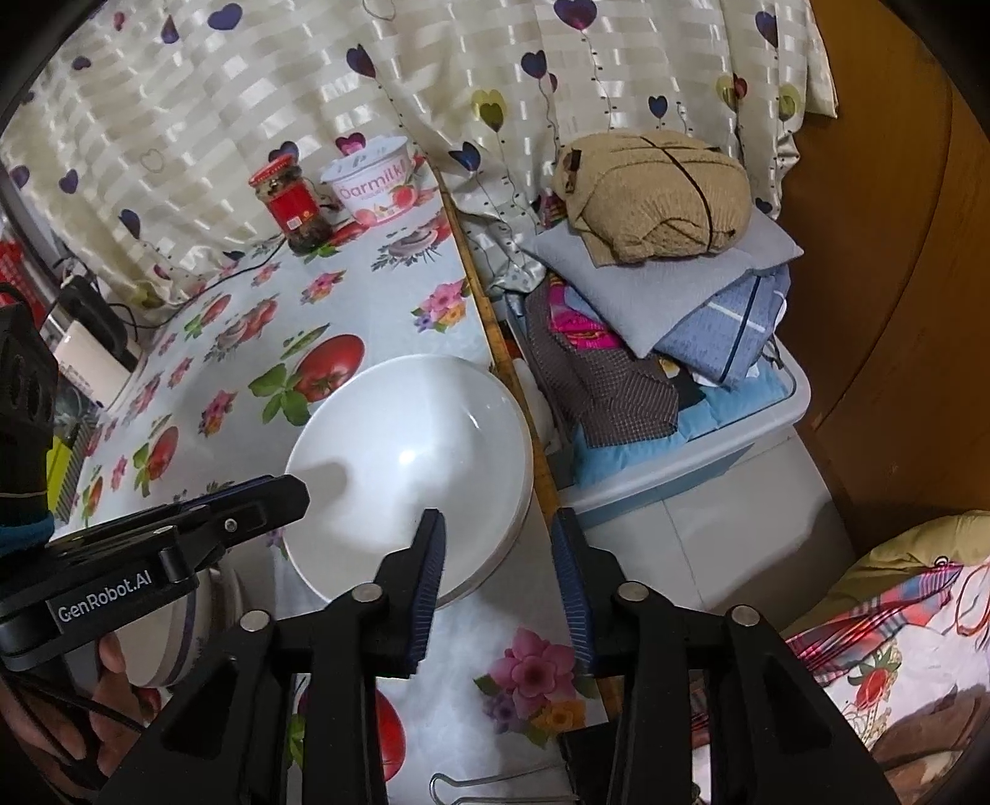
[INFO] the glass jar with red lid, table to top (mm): 129
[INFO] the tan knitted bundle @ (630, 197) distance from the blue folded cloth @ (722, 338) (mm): 225
